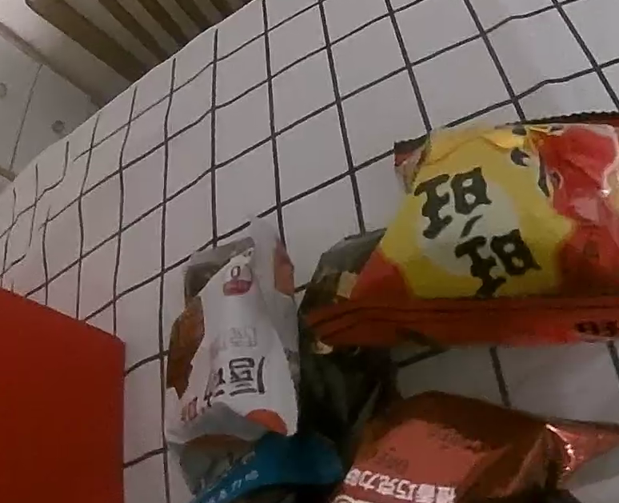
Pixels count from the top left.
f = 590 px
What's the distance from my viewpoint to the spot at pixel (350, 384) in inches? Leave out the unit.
6.9
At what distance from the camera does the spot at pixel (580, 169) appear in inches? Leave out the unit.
5.4
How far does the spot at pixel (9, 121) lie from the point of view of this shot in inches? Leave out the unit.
34.3
